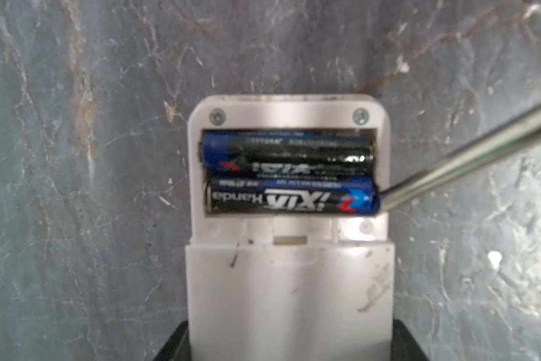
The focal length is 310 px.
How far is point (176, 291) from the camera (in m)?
0.121
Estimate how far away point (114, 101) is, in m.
0.116
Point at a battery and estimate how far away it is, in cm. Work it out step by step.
Position in the image: (235, 195)
Edge pixels: (206, 194), (376, 196)
Size in the image = sqrt((376 - 206)**2 + (196 - 194)**2) = 170 px
Physical size ~ 4.4 cm
Depth = focal length * physical size / size in the image = 310 * 4.4 / 170 = 8.0 cm
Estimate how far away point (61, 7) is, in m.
0.117
